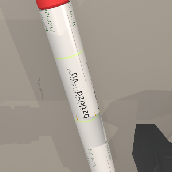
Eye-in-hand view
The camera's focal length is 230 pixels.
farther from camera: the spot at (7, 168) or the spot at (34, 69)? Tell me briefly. The more distant is the spot at (7, 168).
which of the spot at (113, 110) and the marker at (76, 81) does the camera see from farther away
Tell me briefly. The spot at (113, 110) sits farther back.
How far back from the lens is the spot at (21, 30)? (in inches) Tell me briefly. The depth is 4.5 inches.
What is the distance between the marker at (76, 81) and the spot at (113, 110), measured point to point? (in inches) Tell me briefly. Roughly 1.5 inches in a straight line.
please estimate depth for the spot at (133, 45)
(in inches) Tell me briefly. I'd say 4.7 inches.
